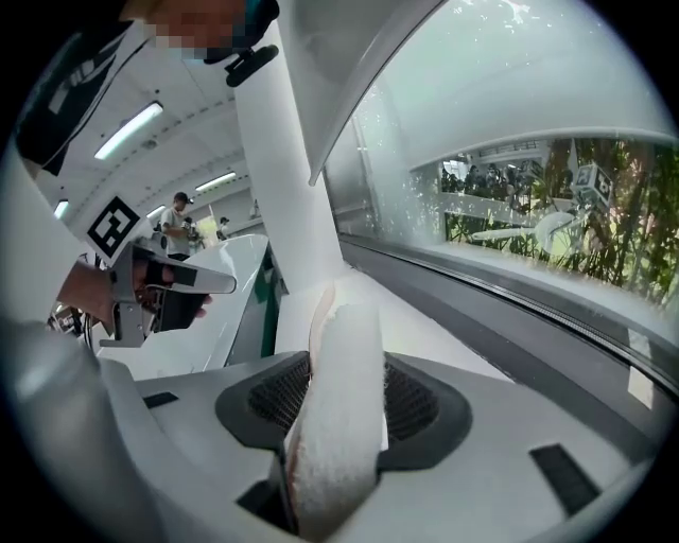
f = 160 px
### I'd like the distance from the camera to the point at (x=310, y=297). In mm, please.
464 mm

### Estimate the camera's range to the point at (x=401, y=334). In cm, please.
25.0 cm

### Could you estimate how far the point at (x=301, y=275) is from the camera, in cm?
52.4 cm

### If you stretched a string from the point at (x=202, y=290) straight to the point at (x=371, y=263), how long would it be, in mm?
402 mm

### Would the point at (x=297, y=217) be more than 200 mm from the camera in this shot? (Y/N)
Y

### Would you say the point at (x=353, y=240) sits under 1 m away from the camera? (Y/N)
Y

